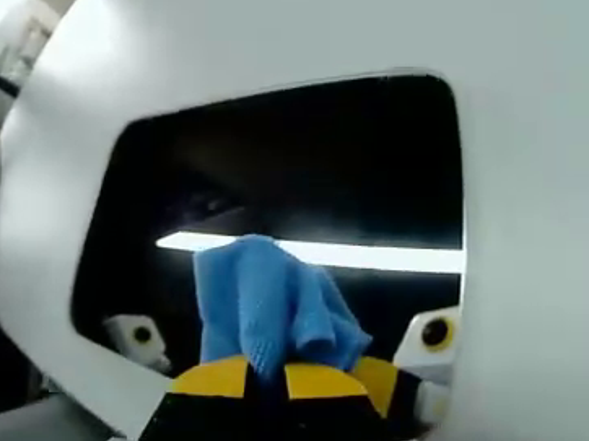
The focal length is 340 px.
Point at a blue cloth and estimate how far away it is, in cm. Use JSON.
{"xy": [272, 310], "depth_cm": 10.7}
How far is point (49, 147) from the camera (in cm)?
34.2
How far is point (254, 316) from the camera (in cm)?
10.7
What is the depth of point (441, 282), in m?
0.11
